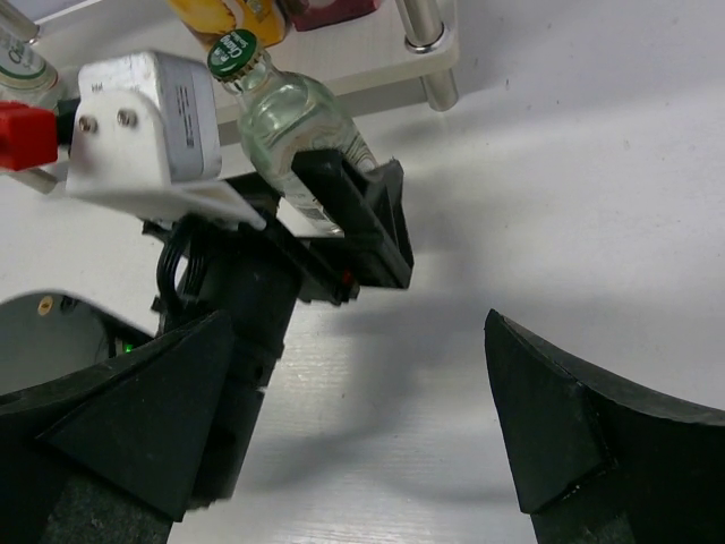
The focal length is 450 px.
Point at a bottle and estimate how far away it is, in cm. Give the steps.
Location: (290, 113)
Edge pixels: (253, 163), (326, 90)
Size in the image = sqrt((326 - 253)^2 + (163 - 90)^2) = 103 px
Real size: about 5.3 cm
Depth = focal length * real size / size in the image = 450 * 5.3 / 103 = 23.2 cm
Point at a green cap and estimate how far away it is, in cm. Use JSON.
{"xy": [235, 53], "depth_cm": 20.5}
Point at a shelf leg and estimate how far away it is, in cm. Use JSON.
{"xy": [424, 25], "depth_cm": 28.7}
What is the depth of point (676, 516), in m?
0.057
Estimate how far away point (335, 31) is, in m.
0.338
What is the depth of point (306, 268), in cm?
21.2
